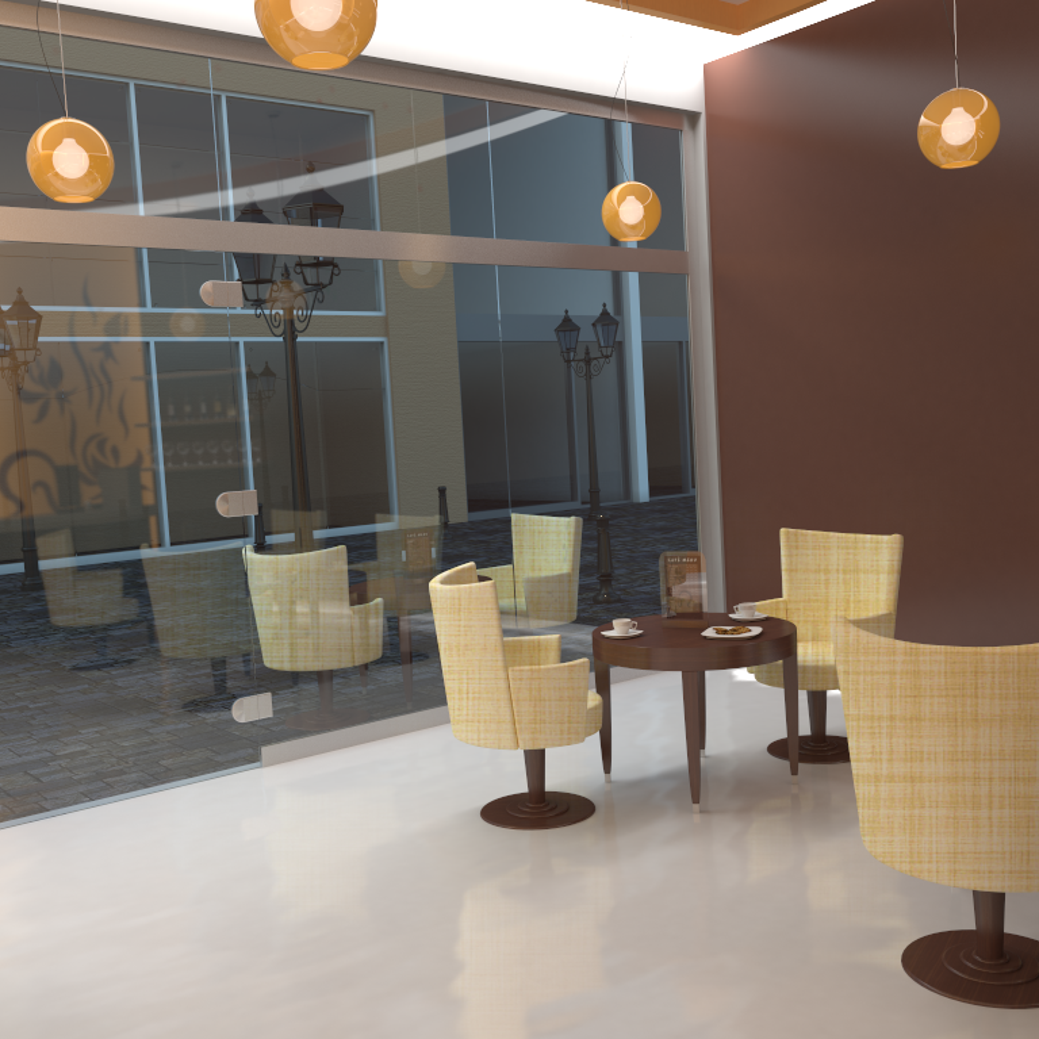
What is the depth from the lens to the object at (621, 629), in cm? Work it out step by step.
Edge pixels: (601, 631), (643, 632)
Actual span parallel to the image plane: about 17.9 cm
Span in pixels = sqrt((643 - 601)^2 + (632 - 631)^2) = 42 px
Focal length: about 1200 px
Depth = focal length * actual span / span in pixels = 1200 * 17.9 / 42 = 511.4 cm
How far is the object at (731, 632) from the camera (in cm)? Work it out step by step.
Edge pixels: (701, 633), (761, 632)
Actual span parallel to the image plane: about 24.8 cm
Span in pixels = sqrt((761 - 701)^2 + (633 - 632)^2) = 60 px
Depth = focal length * actual span / span in pixels = 1200 * 24.8 / 60 = 496.0 cm
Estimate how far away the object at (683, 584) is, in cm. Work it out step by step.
Edge pixels: (682, 551), (685, 627)
Actual span parallel to the image plane: about 32.9 cm
Span in pixels = sqrt((685 - 682)^2 + (627 - 551)^2) = 76 px
Depth = focal length * actual span / span in pixels = 1200 * 32.9 / 76 = 519.5 cm
